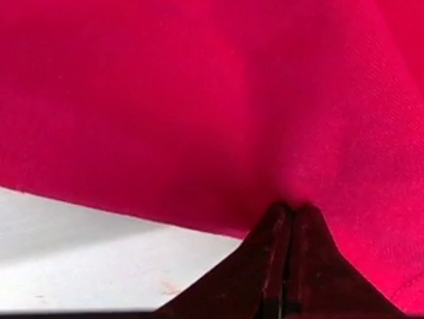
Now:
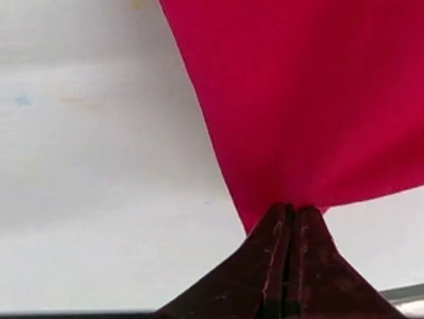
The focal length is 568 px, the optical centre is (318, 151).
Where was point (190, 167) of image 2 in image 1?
out of view
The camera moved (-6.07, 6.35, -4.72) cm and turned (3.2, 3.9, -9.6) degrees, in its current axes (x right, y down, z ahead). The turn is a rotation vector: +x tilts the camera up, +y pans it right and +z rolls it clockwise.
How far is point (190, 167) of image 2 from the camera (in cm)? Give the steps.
Same point in image 1: out of view, so can't triangulate
Depth by eye ≈ 21.3 cm
